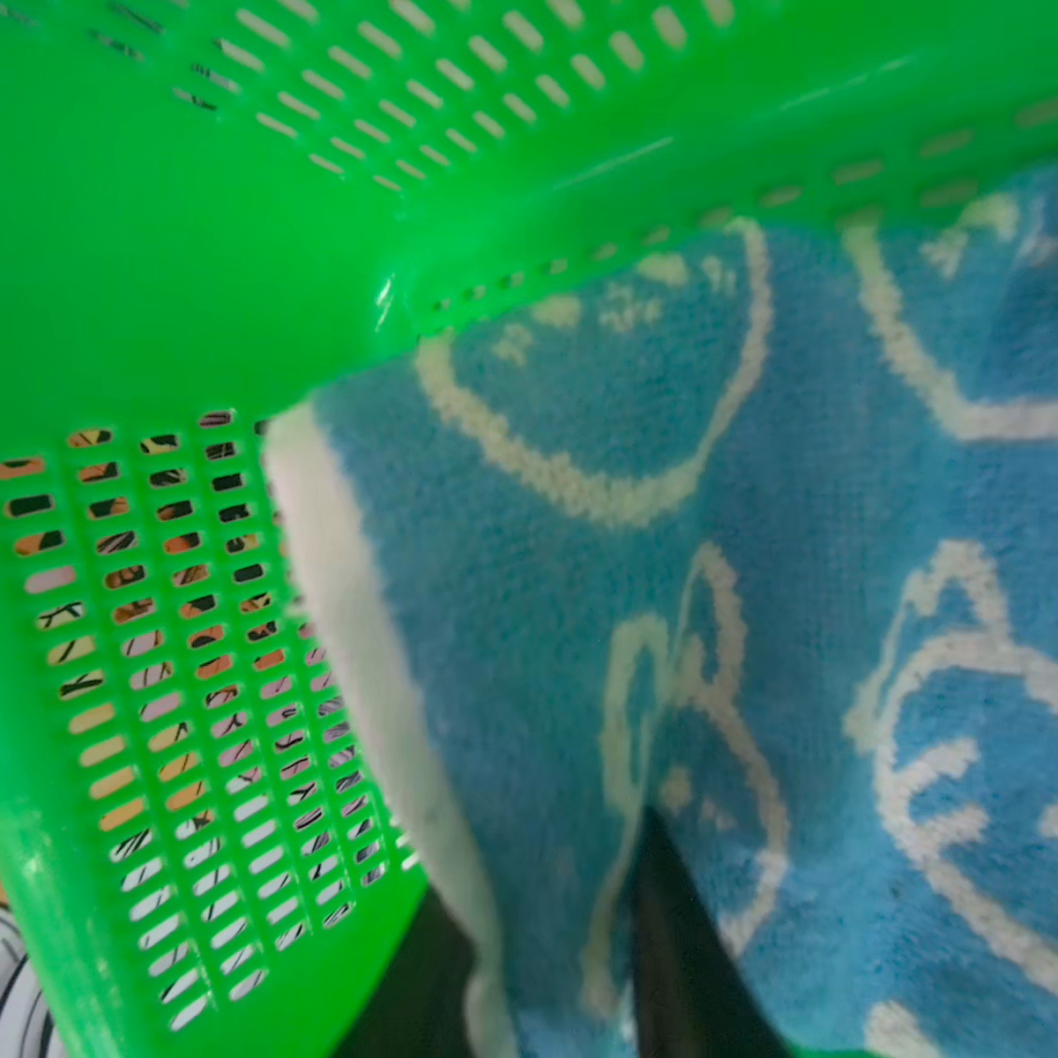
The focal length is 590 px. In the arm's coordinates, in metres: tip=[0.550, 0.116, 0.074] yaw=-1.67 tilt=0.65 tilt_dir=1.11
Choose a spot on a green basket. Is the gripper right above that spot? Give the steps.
Green basket: pixel (137, 211)
Where the gripper would land: (641, 754)
Offset right in the image ≈ -0.085 m
Offset up in the image ≈ 0.095 m
Image right, in the arm's axes = (cos(yaw), sin(yaw)) = (cos(-1.67), sin(-1.67)) = (-0.099, -0.995)
Image up, in the arm's axes = (-sin(yaw), cos(yaw)) = (0.995, -0.099)
Move = offset right × image right + offset up × image up = -0.085 × (-0.099, -0.995) + 0.095 × (0.995, -0.099) = (0.103, 0.075) m
New position = tip + move = (0.550, 0.116) + (0.103, 0.075) = (0.653, 0.191) m
Length of the move = √(0.103² + 0.075²) = 0.127 m
Lined up (within 0.02 m)? 0.127 ≥ 0.02, so no
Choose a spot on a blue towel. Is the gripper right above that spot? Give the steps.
Blue towel: pixel (908, 548)
Where the gripper would land: (641, 754)
Offset right in the image ≈ 0.041 m
Offset up in the image ≈ 0.046 m
Image right, in the arm's axes = (cos(yaw), sin(yaw)) = (cos(-1.67), sin(-1.67)) = (-0.099, -0.995)
Image up, in the arm's axes = (-sin(yaw), cos(yaw)) = (0.995, -0.099)
Move = offset right × image right + offset up × image up = 0.041 × (-0.099, -0.995) + 0.046 × (0.995, -0.099) = (0.042, -0.045) m
New position = tip + move = (0.550, 0.116) + (0.042, -0.045) = (0.592, 0.071) m
Length of the move = √(0.042² + (-0.045)²) = 0.062 m
Lined up (within 0.02 m)? 0.062 ≥ 0.02, so no
